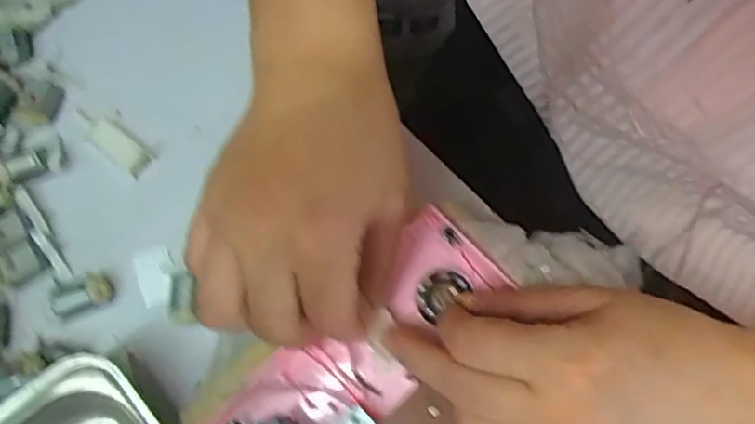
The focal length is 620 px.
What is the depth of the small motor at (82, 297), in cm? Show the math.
Edges: (50, 305), (112, 282)
Physical size ≈ 3.6 cm
Apparent size = √((112 - 50)² + (305 - 282)²) = 66 px
Distance = focal length · physical size / apparent size = 620 · 3.6 / 66 = 33.8 cm
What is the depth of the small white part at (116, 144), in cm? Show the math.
Edges: (77, 108), (145, 167)
Physical size ≈ 5.3 cm
Apparent size = √((145 - 77)² + (167 - 108)²) = 90 px
Distance = focal length · physical size / apparent size = 620 · 5.3 / 90 = 36.5 cm
